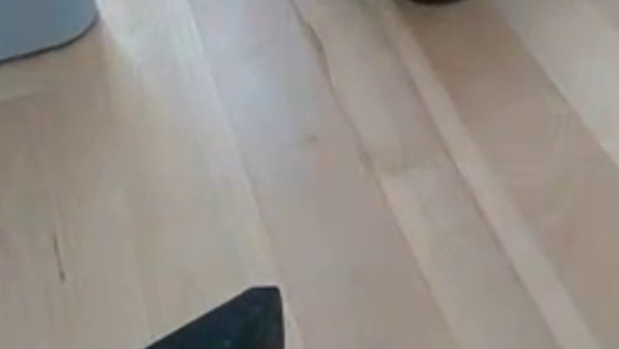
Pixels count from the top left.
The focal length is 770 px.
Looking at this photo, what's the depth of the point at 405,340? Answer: 26.1 centimetres
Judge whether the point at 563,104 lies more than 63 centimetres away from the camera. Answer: No
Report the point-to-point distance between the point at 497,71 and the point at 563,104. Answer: 3.5 centimetres
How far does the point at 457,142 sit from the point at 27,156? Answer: 17.8 centimetres
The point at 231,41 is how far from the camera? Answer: 37.7 centimetres
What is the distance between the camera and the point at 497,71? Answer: 34.7 centimetres
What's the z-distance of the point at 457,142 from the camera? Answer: 32.0 centimetres
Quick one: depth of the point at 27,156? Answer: 33.7 centimetres
